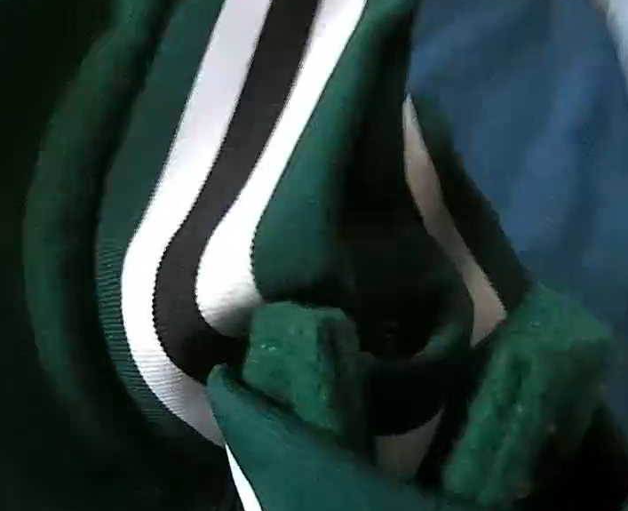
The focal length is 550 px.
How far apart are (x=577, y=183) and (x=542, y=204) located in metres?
0.047

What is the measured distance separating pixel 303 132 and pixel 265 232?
0.016m

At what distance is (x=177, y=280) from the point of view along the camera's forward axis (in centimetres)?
7.7

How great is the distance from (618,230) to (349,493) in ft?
1.178

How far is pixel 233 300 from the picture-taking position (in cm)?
7.4

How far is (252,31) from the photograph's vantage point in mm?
85

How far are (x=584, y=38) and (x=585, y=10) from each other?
0.235ft

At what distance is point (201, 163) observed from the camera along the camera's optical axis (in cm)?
8.1

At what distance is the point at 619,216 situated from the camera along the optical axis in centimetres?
34.2

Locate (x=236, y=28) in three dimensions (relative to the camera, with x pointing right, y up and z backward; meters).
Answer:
(-0.013, 0.038, -0.085)

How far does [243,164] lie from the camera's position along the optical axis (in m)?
0.078

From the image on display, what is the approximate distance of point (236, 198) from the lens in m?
0.077

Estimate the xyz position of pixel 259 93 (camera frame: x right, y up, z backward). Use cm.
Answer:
(-0.8, 2.5, -8.2)

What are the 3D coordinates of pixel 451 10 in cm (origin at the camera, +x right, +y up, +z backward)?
(11.7, 21.8, -43.0)

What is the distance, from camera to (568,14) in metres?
0.485

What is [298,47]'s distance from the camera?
83 millimetres
